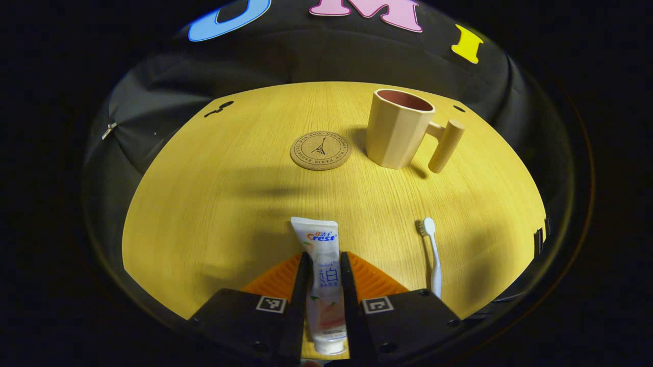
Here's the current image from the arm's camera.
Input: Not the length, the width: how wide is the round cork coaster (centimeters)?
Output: 9.0 cm
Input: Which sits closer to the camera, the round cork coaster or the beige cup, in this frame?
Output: the beige cup
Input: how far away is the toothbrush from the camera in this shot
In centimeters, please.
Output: 14.7 cm
